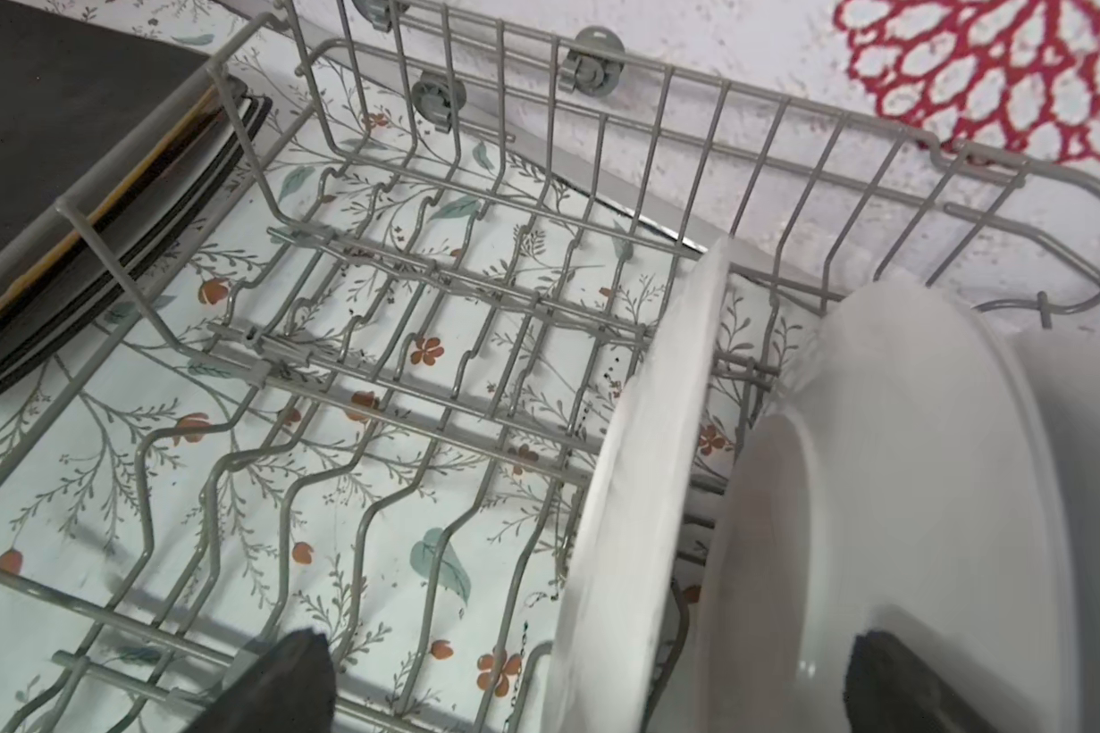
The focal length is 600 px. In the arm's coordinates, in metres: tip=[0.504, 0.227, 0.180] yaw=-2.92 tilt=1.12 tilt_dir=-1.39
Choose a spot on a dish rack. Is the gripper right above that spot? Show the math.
Dish rack: at (595, 151)
Going straight down, the gripper lands at: (584, 668)
Offset right in the picture ~ 0.014 m
Offset up in the picture ~ 0.263 m
Picture right, in the arm's axes = (cos(yaw), sin(yaw)) = (cos(-2.92), sin(-2.92)) = (-0.976, -0.220)
Picture up, in the arm's axes = (-sin(yaw), cos(yaw)) = (0.220, -0.976)
Move = offset right * picture right + offset up * picture up = 0.014 * (-0.976, -0.220) + 0.263 * (0.220, -0.976) = (0.044, -0.260) m
New position = tip + move = (0.504, 0.227) + (0.044, -0.260) = (0.548, -0.033) m
Length of the move = sqrt(0.044**2 + (-0.260)**2) = 0.264 m
Lined up (within 0.02 m)? 0.264 >= 0.02, so no
